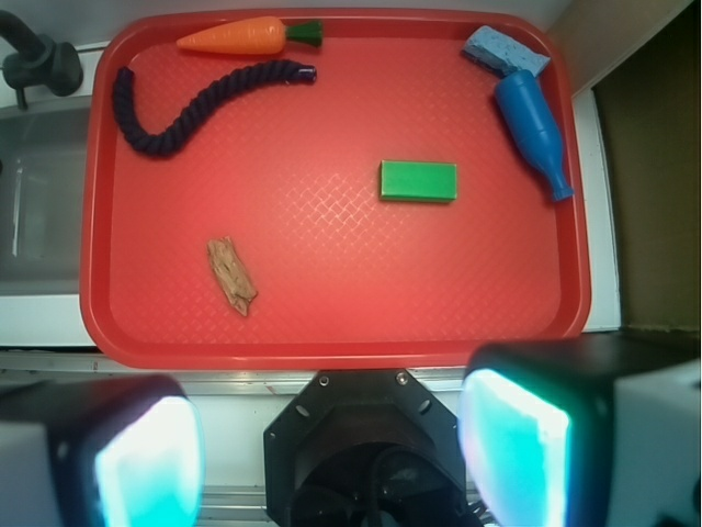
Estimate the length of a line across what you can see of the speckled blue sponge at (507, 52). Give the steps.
True size ≈ 2.9 cm
Endpoints: (497, 71), (514, 40)
Size in pixels = √((514 - 497)² + (71 - 40)²) = 35 px
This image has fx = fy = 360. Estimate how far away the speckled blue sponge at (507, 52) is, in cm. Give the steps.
Depth = focal length · true size / size in pixels = 360 · 2.9 / 35 = 29.8 cm
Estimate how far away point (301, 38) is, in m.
0.301
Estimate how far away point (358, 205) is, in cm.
30.4
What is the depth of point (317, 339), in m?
0.294
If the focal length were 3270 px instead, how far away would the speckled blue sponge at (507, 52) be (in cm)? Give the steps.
Depth = focal length · true size / size in pixels = 3270 · 2.9 / 35 = 270.9 cm
